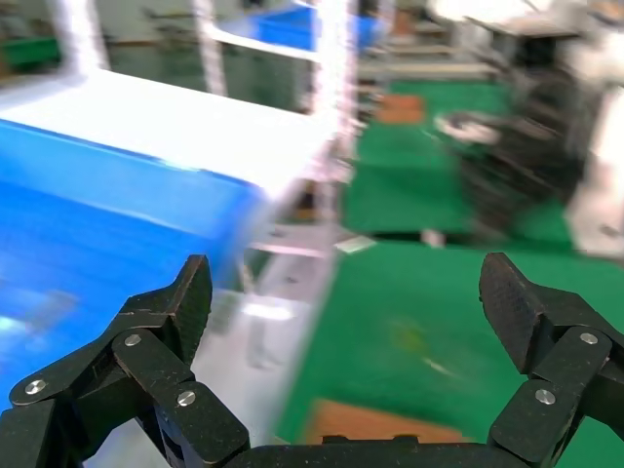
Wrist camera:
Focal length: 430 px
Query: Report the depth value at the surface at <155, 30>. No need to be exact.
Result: Approximately 215 inches.
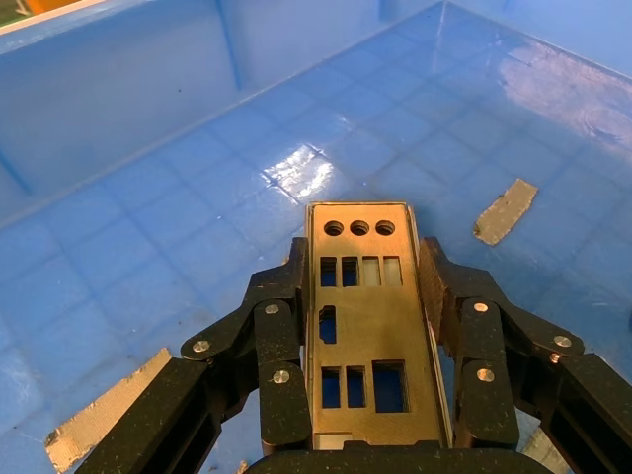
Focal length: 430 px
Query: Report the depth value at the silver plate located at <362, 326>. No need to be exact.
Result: Approximately 6 inches.
